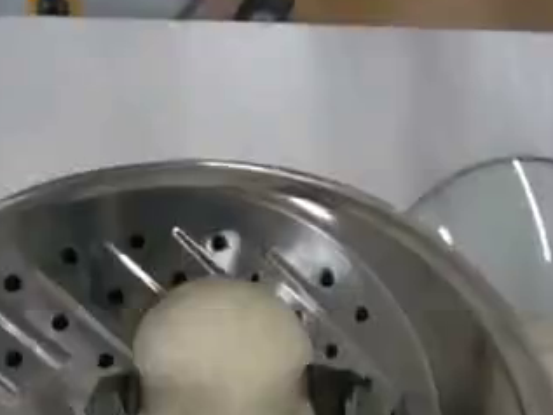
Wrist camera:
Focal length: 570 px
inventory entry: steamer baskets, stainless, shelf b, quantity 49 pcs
- Depth estimate for the surface at (414,49), please. [centimeters] Round it.
- 46 cm
- Measure the bun at pixel (222,354) to the surface at (505,126), straight line. [centimeters] Round it.
- 37 cm
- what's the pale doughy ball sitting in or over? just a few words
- the metal steamer with holes
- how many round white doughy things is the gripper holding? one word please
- one
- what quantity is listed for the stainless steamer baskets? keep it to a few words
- 49 pcs
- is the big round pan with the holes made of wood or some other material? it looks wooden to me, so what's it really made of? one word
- metal
- What is the depth value of the bun at pixel (222,354)? [centimeters] Round it.
- 19 cm
